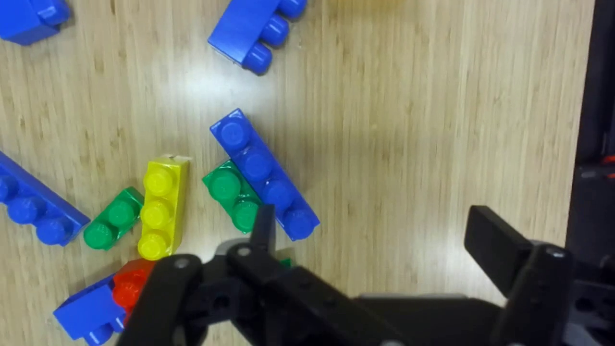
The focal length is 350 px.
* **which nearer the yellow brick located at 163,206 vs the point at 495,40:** The yellow brick located at 163,206
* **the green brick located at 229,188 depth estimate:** 29 cm
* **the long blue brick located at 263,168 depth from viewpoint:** 29 cm
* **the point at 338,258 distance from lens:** 41 cm
